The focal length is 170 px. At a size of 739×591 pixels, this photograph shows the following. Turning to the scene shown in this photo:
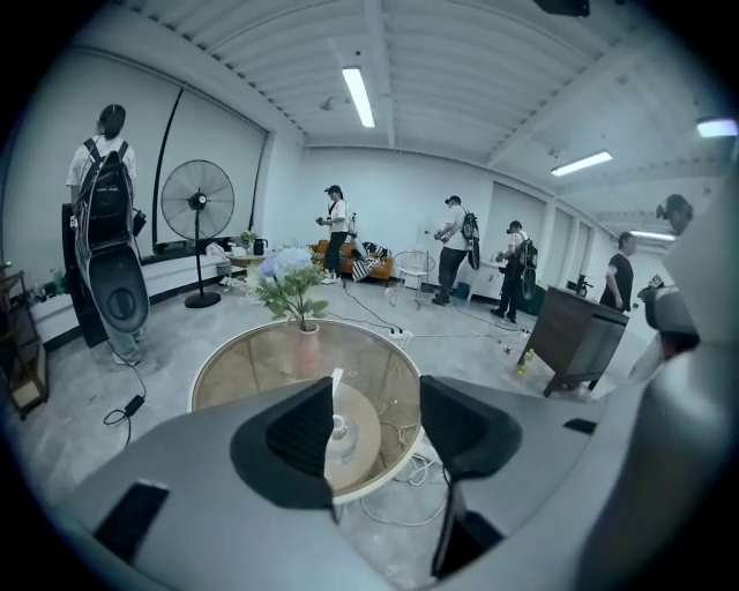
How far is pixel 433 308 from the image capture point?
7.870ft

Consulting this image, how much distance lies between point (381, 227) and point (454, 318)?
2.230 metres

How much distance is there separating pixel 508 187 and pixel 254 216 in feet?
16.707

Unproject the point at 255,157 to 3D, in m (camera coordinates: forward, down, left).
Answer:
(2.136, -2.313, 1.967)

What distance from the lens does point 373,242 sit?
3.468 meters

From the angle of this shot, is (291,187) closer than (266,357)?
No

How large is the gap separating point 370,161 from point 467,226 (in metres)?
2.363

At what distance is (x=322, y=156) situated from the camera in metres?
3.015

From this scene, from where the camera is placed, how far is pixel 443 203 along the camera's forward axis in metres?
3.085

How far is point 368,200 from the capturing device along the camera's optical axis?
10.588ft

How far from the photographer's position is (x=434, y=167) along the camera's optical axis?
114.03 inches

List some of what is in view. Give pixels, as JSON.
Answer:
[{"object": "container", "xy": [338, 432]}]

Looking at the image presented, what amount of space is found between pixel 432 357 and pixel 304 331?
1195 millimetres

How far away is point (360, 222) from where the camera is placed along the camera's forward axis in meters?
3.372

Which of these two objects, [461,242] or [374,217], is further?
[374,217]

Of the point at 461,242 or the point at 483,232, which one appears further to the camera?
the point at 483,232

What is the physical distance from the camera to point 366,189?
10.396 ft

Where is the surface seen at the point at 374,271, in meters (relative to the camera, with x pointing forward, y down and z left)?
(3.033, -0.412, -0.025)
